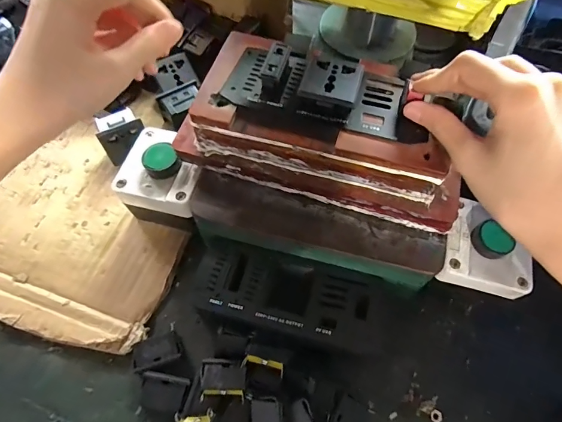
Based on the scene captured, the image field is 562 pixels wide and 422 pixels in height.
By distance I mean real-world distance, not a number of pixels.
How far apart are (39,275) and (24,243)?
1.32 inches

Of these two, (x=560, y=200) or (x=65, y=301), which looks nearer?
(x=560, y=200)

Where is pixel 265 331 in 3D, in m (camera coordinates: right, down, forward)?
(-0.010, 0.089, 0.274)

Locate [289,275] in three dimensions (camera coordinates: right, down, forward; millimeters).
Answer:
(8, 50, 289)

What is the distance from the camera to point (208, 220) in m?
0.287

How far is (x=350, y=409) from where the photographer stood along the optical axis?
10.58 inches

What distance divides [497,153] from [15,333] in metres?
0.371

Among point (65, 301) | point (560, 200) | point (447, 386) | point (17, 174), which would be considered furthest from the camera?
point (17, 174)

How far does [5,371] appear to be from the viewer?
29.7cm

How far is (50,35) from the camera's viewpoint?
20.3cm

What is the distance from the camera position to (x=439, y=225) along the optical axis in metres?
0.259

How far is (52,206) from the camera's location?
13.92 inches

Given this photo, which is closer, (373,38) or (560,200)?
(560,200)

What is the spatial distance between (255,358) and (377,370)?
0.095 metres

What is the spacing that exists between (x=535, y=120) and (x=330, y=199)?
13.9cm

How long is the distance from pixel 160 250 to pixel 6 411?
0.154 m

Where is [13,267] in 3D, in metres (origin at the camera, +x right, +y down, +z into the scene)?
(-0.222, 0.047, 0.324)

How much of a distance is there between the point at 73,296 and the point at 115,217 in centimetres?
7.4

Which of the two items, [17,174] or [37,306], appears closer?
[37,306]

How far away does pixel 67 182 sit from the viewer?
365mm

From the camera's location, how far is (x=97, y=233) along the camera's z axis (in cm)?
34.1

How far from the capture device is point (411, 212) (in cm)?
26.1

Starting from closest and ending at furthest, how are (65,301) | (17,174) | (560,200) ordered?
(560,200) → (65,301) → (17,174)
